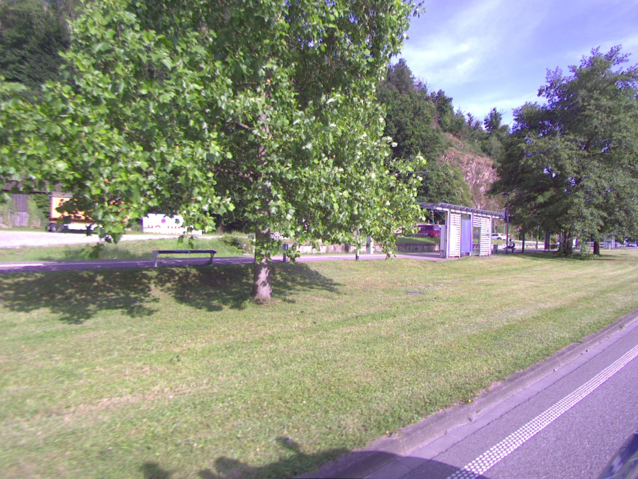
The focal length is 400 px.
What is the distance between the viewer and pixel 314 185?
7360mm

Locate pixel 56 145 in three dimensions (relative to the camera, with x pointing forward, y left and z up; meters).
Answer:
(5.02, 3.27, 1.13)

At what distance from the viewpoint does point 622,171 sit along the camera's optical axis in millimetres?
24565

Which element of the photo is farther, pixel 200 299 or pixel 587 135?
pixel 587 135

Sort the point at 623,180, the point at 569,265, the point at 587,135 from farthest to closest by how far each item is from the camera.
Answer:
the point at 587,135
the point at 623,180
the point at 569,265

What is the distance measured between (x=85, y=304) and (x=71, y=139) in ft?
13.9

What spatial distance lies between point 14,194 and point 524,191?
3042cm

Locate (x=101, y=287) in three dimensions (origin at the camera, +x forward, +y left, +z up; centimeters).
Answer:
(916, 496, -105)

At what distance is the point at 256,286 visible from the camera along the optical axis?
9020 mm

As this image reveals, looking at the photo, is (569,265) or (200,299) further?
(569,265)

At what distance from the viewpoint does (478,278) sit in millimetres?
14031

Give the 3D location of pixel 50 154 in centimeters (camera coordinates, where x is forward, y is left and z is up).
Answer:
(495, 332, 101)

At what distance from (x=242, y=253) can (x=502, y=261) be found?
15250 mm

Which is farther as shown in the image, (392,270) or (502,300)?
(392,270)

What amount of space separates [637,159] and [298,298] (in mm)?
31524

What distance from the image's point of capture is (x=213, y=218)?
7048mm

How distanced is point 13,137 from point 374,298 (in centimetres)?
729

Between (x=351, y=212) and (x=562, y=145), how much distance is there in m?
23.9

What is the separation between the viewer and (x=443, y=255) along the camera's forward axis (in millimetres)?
21702

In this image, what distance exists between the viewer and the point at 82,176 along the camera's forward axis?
5.92 meters

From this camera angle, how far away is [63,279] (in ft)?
29.4

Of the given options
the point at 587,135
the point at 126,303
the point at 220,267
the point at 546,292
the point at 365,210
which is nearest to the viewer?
the point at 365,210

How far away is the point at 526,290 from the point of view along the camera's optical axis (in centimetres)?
1093
